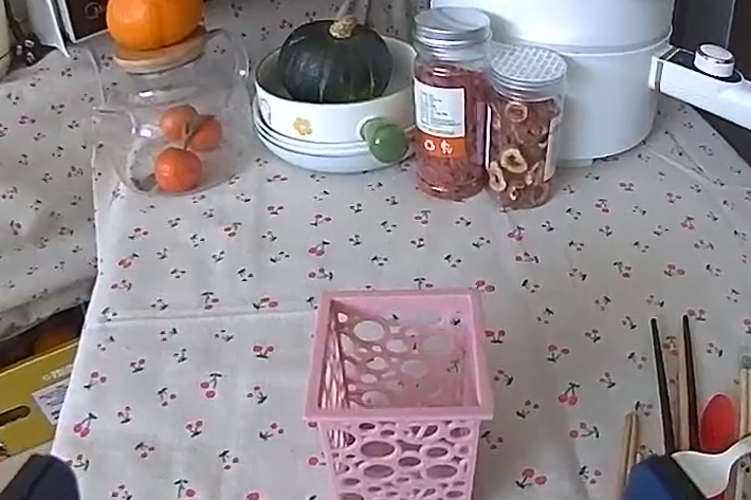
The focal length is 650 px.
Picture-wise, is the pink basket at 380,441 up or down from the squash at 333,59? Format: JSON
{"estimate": "down"}
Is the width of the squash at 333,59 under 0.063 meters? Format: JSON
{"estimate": false}
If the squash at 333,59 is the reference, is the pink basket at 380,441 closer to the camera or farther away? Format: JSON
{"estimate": "closer"}
